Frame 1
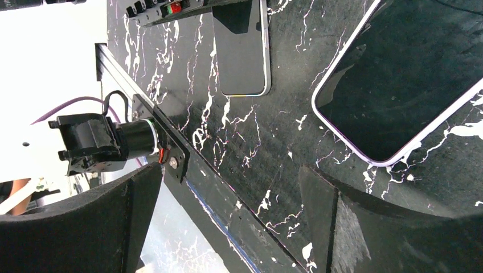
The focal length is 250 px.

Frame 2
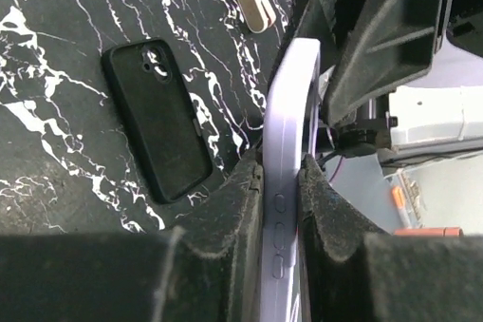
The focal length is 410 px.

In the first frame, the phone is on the right.
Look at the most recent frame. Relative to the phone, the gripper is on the right.
